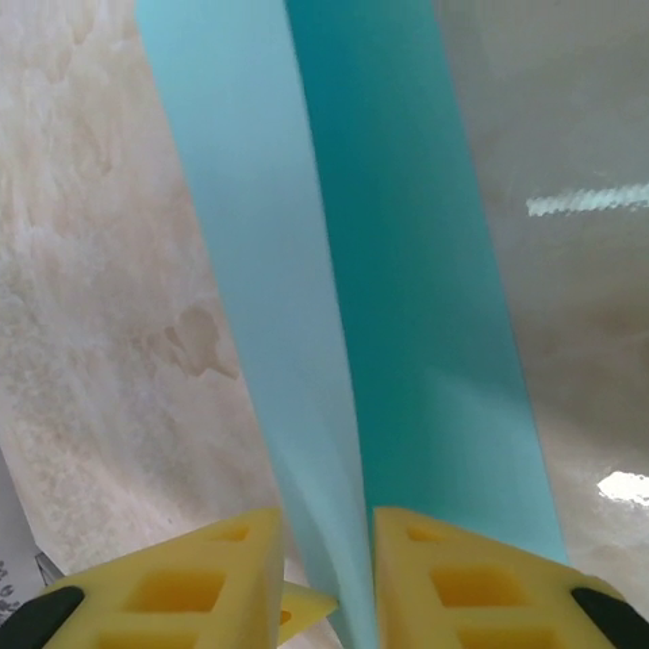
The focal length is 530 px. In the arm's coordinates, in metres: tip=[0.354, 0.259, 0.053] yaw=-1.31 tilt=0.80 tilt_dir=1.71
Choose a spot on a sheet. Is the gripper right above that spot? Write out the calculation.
Sheet: pixel (406, 310)
Going straight down, the gripper lands at: (461, 437)
Gap right in the picture ≈ -0.017 m
Gap up in the picture ≈ 0.027 m
Picture right, in the arm's axes = (cos(yaw), sin(yaw)) = (cos(-1.31), sin(-1.31)) = (0.258, -0.966)
Picture up, in the arm's axes = (-sin(yaw), cos(yaw)) = (0.966, 0.258)
Move = gap right * picture right + gap up * picture up = -0.017 * (0.258, -0.966) + 0.027 * (0.966, 0.258) = (0.022, 0.023) m
Target = tip + move = (0.354, 0.259) + (0.022, 0.023) = (0.376, 0.282) m
Distance to move = sqrt(0.022^2 + 0.023^2) = 0.032 m
Lined up (within 0.02 m)? 0.032 >= 0.02, so no
